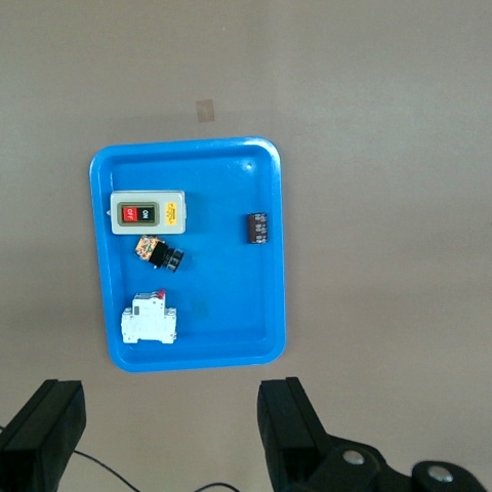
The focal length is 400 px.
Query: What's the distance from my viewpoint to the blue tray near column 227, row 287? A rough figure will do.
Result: About 60 cm from the camera.
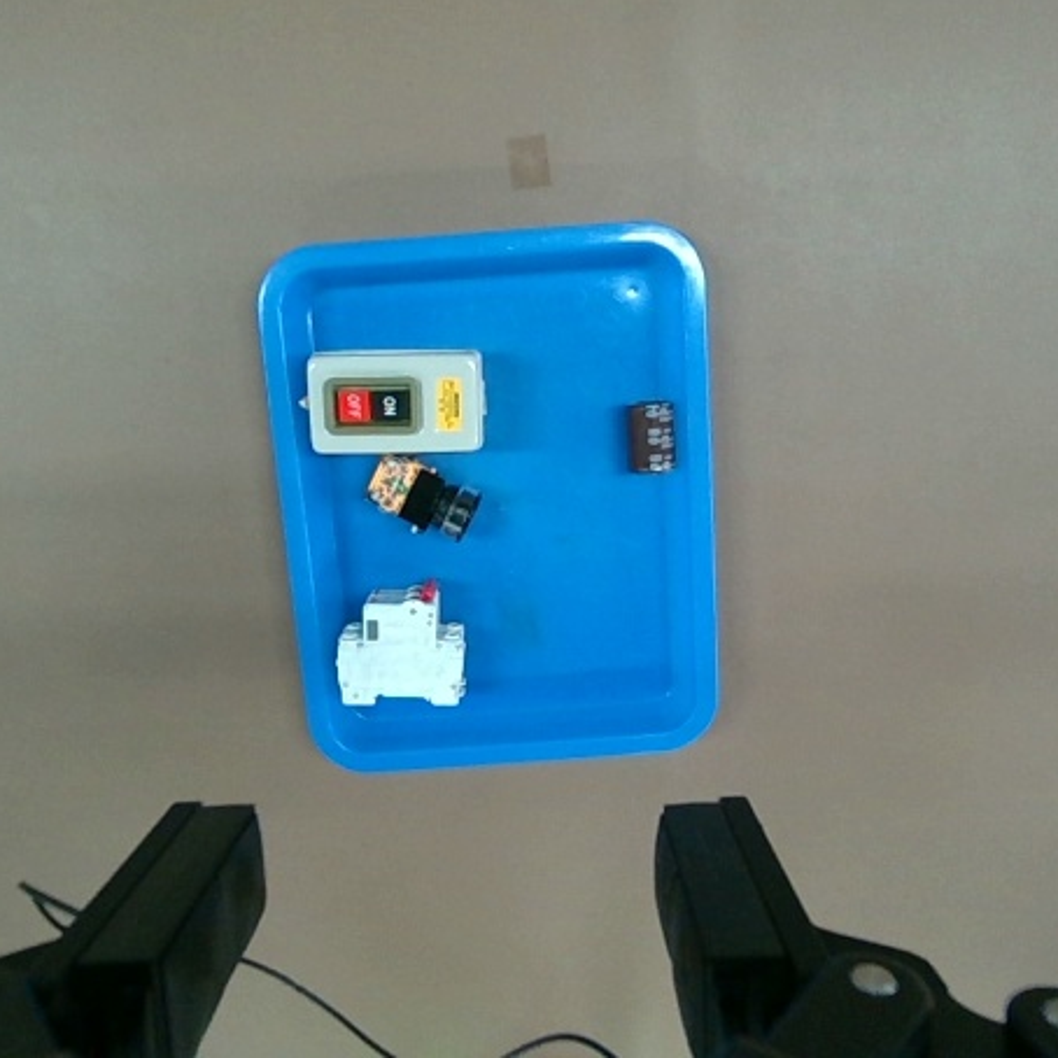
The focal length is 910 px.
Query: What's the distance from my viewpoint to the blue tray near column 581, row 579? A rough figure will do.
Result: About 59 cm from the camera.
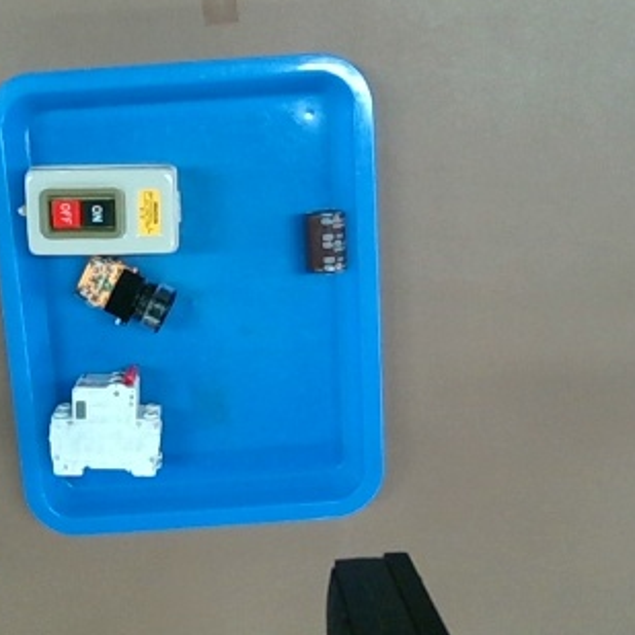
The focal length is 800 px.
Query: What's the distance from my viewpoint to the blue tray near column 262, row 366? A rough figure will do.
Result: About 59 cm from the camera.
